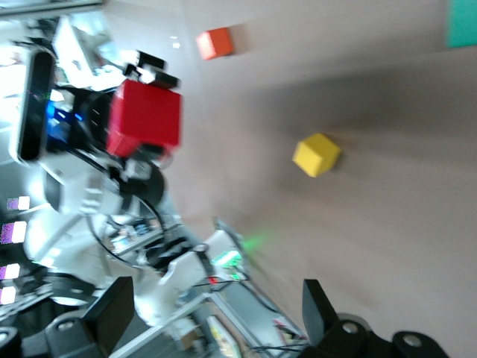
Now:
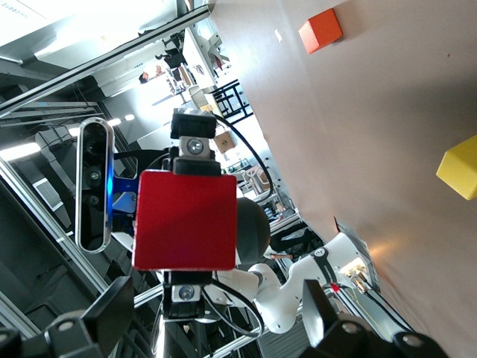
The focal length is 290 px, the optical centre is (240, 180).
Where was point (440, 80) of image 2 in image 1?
[299, 93]
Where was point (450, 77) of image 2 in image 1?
[304, 90]
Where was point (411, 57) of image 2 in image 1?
[281, 73]
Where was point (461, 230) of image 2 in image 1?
[309, 207]
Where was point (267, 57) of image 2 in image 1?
hidden
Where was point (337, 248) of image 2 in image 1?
[216, 243]
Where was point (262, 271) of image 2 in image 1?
[143, 268]
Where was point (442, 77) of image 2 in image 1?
[300, 90]
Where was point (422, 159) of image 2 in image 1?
[286, 154]
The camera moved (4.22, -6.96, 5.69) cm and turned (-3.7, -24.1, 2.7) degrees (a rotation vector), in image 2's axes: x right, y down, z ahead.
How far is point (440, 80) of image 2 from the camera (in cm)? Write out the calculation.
Match in image 1: (299, 93)
Lens distortion: small
Corrected for the turn = (299, 93) rotated by (3.7, 24.1, -2.7) degrees = (445, 45)
Shift in y = 45 − 80 = -35 px
Pixels from centre = 45 − 180 = -135 px
Depth = (focal length × move down − pixels from centre × move ahead) ÷ shift = (290 × (-6.96) − (-135) × 5.69) ÷ (-35) = (-2018.4 − (-768.15)) ÷ (-35) = -1250.25 ÷ (-35) = 35.7 cm
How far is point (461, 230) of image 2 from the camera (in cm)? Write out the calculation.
Match in image 1: (309, 207)
Lens distortion: small
Corrected for the turn = (309, 207) rotated by (3.7, 24.1, -2.7) degrees = (463, 185)
Shift in y = 185 − 230 = -45 px
Pixels from centre = 185 − 180 = 5 px
Depth = (focal length × move down − pixels from centre × move ahead) ÷ shift = (290 × (-6.96) − 5 × 5.69) ÷ (-45) = (-2018.4 − 28.45) ÷ (-45) = -2046.85 ÷ (-45) = 45.5 cm
